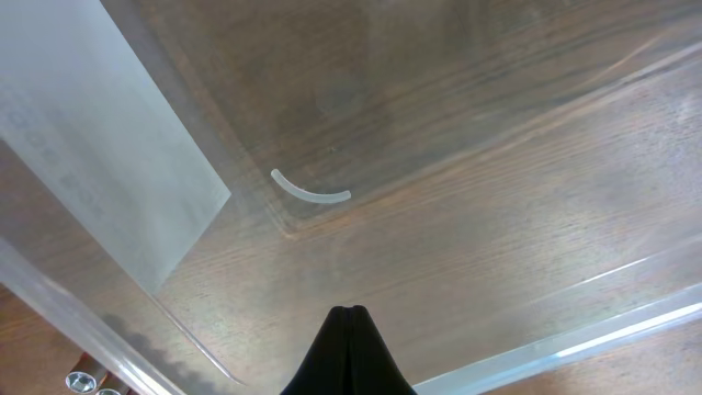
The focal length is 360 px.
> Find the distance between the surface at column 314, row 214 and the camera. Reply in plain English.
178 millimeters, roughly.
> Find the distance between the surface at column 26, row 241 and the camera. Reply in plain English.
178 millimeters, roughly.
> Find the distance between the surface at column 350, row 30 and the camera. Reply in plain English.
144 millimeters, roughly.
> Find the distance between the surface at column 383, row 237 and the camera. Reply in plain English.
185 millimeters, roughly.
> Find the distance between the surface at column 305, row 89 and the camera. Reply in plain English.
153 millimeters, roughly.
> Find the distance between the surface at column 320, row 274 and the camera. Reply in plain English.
192 millimeters, roughly.
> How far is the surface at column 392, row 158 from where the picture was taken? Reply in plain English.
Looks like 167 millimeters.
